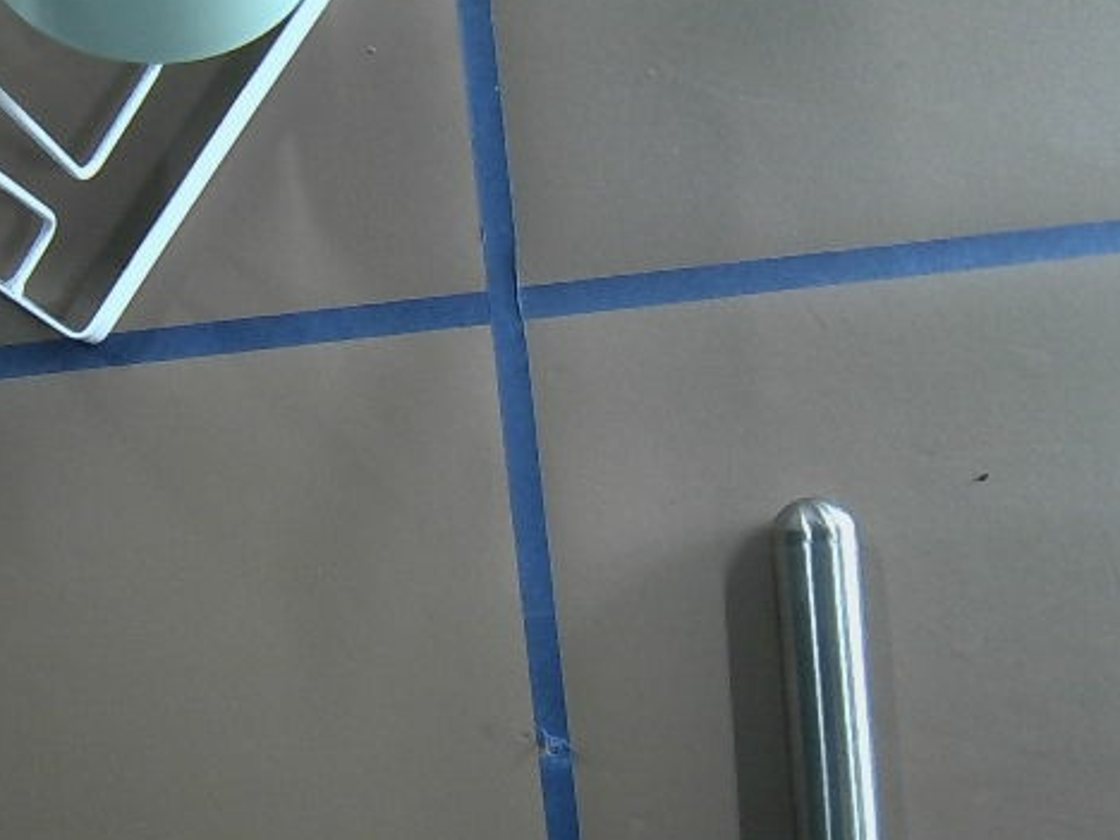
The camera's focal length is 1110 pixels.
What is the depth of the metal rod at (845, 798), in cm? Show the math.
Real size ≈ 2.2 cm
Edges: (798, 802), (877, 797)
Apparent size = √((877 − 798)² + (802 − 797)²) = 79 px
Distance = focal length × real size / apparent size = 1110 × 2.2 / 79 = 30.9 cm
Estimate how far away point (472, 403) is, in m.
0.335
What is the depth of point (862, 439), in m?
0.335
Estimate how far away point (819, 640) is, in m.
0.322
